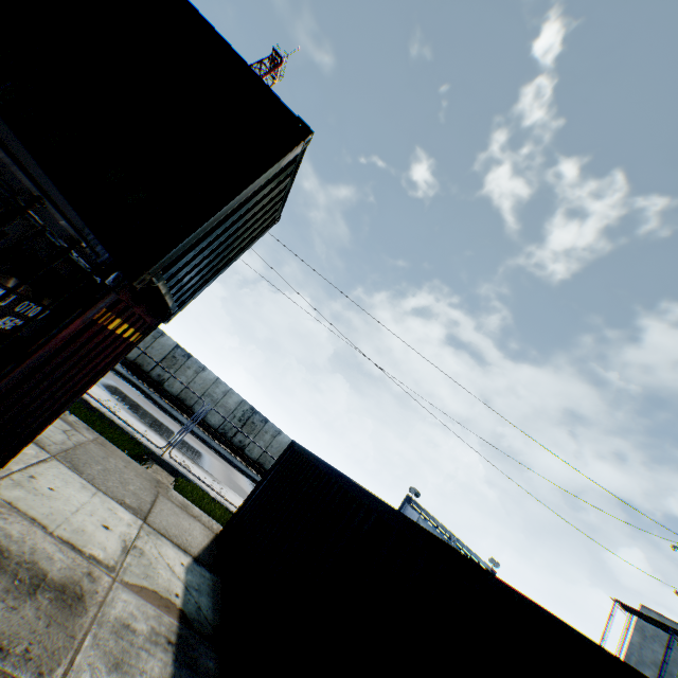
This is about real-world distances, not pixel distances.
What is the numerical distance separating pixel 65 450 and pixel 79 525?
7.84 feet

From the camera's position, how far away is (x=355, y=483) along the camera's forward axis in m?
5.61

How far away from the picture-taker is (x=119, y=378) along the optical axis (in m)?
19.2

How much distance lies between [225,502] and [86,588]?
8.36 metres

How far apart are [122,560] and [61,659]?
2028mm

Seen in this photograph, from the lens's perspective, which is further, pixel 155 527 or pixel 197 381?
pixel 197 381

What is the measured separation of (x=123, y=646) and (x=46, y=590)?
1.05m

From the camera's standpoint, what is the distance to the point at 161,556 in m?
5.96

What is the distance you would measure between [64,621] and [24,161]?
14.6 feet

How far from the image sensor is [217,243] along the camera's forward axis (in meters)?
4.87

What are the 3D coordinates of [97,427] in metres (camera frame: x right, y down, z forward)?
(-6.56, 2.41, 9.23)

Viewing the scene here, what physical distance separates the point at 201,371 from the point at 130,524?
63.3 feet

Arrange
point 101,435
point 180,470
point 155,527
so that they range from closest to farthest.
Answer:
point 155,527 → point 101,435 → point 180,470

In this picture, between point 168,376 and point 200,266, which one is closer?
point 200,266

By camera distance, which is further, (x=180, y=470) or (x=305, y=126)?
(x=180, y=470)

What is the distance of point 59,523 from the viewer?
4789 mm

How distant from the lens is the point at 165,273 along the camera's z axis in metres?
4.14

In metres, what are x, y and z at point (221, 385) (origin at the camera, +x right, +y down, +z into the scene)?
(-8.55, 3.37, 24.77)

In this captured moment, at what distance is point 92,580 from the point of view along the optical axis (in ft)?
14.2

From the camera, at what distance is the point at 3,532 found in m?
3.96

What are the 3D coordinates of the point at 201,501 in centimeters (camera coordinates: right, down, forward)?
(-406, 482, 1004)

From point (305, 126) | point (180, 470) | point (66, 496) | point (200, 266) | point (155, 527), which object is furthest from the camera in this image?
point (180, 470)

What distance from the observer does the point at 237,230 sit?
5.22 metres
